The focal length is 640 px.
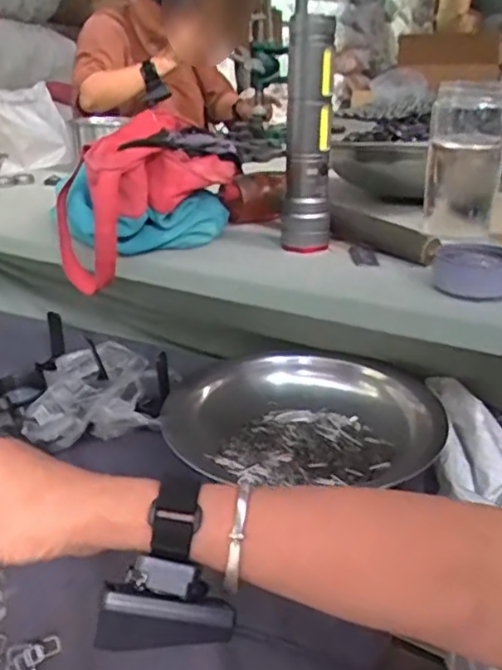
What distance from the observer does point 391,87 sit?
2.12m

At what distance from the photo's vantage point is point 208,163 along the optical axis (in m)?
0.60

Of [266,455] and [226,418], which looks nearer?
[266,455]

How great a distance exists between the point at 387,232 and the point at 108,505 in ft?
1.33

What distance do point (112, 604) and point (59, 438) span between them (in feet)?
1.09

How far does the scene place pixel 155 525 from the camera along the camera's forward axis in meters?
0.34

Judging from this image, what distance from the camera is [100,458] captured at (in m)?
0.63

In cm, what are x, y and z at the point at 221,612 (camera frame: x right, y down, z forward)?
(-1.5, 14.2, 32.9)

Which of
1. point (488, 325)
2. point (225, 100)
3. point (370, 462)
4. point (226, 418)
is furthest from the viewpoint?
point (225, 100)

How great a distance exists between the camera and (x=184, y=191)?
0.59 m

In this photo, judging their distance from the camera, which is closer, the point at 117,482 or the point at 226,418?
the point at 117,482

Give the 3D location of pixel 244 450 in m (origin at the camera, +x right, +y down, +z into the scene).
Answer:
(-0.007, 0.114, 0.630)

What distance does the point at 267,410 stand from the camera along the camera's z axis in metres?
0.69

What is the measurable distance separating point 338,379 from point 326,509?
353 mm

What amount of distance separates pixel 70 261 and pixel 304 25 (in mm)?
323

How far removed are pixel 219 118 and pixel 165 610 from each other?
1.47 metres

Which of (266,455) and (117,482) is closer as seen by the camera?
(117,482)

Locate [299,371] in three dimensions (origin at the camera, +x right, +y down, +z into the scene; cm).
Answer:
(5.2, 3.9, 69.1)

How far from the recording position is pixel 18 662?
0.42 meters

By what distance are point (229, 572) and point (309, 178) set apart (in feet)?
1.30

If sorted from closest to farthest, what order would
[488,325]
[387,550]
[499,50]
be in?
[387,550] → [488,325] → [499,50]

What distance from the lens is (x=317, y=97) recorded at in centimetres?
59.2

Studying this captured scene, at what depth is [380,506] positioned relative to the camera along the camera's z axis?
13.30 inches
